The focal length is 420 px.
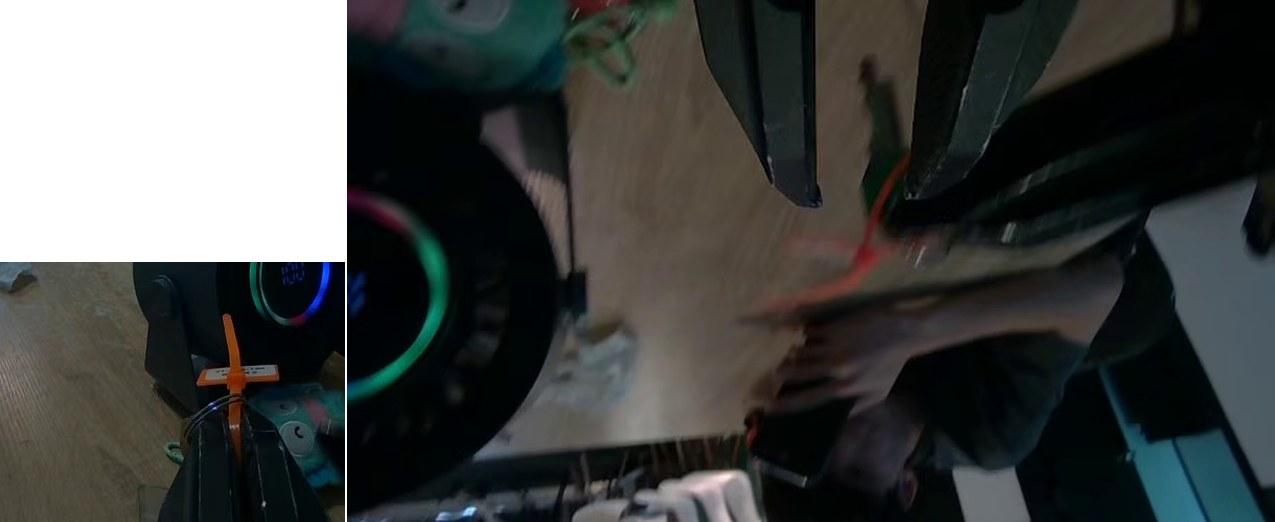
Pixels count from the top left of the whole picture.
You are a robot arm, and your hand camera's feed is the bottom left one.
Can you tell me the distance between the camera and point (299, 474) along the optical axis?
0.081m

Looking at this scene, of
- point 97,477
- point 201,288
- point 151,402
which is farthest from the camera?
point 151,402

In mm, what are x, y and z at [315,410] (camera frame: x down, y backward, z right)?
(12, -274, 94)

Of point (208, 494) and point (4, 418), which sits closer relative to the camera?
point (208, 494)

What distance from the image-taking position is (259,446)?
8.5 centimetres

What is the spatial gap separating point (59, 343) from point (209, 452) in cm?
35.4

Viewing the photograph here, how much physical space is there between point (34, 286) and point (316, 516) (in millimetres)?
501

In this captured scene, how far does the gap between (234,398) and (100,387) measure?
26.1 cm

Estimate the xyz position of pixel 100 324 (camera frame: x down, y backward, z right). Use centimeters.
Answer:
(-7.0, -43.9, -7.5)

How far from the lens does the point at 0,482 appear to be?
0.286 m

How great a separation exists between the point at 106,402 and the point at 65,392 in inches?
1.52

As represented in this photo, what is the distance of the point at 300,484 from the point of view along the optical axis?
0.078 m

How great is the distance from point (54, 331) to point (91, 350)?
2.22 inches

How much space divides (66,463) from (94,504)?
41 mm

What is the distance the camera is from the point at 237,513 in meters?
0.072

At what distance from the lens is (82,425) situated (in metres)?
0.325

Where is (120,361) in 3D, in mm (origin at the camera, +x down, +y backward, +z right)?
(-29, -388, -47)

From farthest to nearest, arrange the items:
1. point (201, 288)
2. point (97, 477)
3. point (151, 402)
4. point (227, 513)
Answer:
point (151, 402) → point (97, 477) → point (201, 288) → point (227, 513)

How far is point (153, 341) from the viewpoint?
30.8cm

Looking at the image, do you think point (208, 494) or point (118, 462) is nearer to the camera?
point (208, 494)

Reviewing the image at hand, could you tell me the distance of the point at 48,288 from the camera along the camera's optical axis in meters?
0.506

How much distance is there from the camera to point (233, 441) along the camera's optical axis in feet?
0.296
